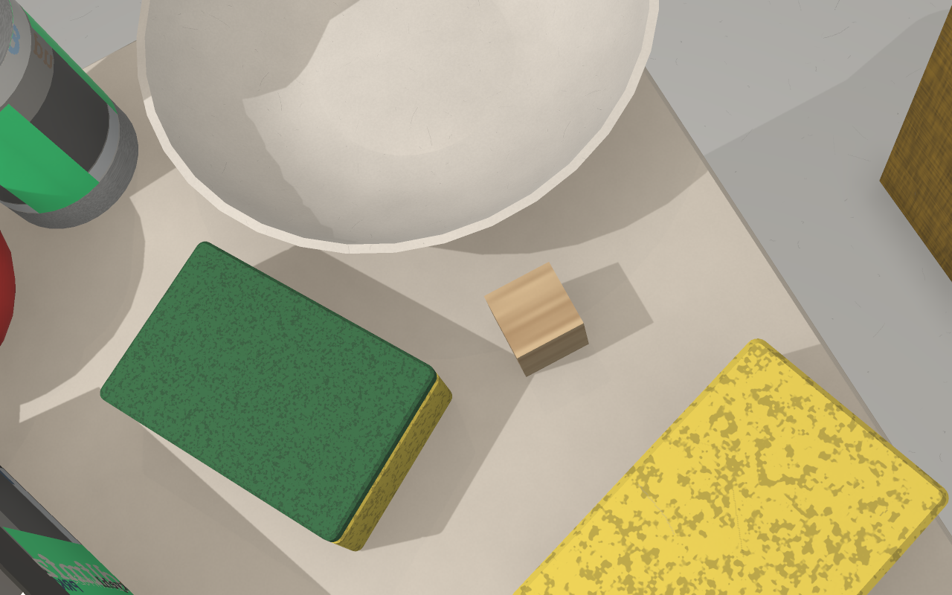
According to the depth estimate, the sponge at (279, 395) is 13.5 inches from the camera.
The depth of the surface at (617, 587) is 12.3 inches.
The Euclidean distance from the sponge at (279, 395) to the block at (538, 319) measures 3.2 inches.
